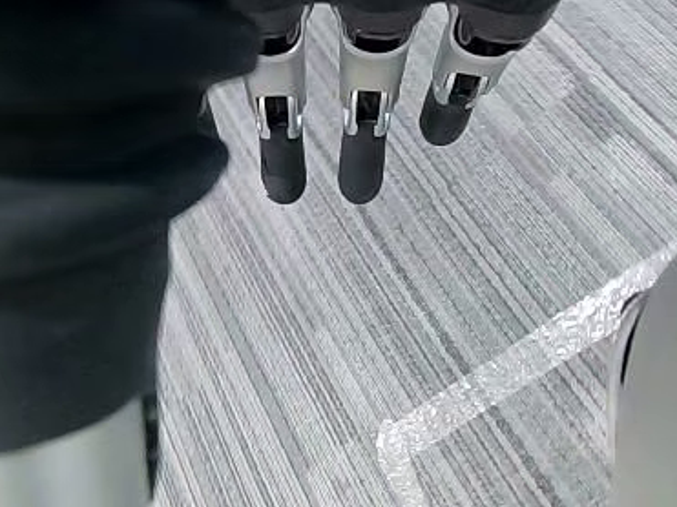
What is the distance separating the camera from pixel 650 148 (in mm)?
484

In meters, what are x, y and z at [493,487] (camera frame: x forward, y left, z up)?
(0.516, -0.137, -0.207)

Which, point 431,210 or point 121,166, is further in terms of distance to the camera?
point 431,210

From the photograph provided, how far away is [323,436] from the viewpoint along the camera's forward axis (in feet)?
1.979

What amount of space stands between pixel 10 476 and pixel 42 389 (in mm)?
11

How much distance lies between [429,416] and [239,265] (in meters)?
0.287

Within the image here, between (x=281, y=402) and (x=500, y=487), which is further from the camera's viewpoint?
(x=281, y=402)

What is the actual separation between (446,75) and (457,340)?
431 millimetres

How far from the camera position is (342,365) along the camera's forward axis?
0.602m

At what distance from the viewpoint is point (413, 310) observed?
0.572 metres

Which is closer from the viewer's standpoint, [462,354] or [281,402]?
[462,354]

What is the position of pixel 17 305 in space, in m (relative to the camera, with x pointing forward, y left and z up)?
(0.062, 0.036, -0.006)

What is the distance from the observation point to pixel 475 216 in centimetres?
55.1

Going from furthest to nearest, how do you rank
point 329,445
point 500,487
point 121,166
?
point 329,445, point 500,487, point 121,166

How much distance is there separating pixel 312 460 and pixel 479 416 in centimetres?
18.8

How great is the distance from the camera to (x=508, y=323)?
52.5 cm

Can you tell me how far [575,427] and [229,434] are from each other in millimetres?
377

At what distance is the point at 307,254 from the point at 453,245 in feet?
0.566

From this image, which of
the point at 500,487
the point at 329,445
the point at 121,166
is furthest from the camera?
the point at 329,445

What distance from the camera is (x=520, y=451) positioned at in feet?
1.666

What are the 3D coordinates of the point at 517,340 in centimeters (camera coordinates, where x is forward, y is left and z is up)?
(52.0, -16.4, -7.8)

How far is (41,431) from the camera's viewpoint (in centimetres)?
6.9

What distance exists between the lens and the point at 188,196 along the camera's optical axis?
2.58 inches
